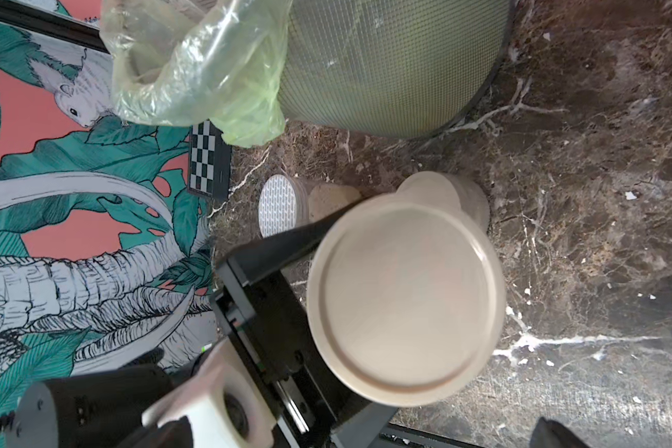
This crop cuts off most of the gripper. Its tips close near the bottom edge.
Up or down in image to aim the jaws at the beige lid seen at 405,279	up
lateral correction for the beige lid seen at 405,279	right
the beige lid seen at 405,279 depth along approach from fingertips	57 mm
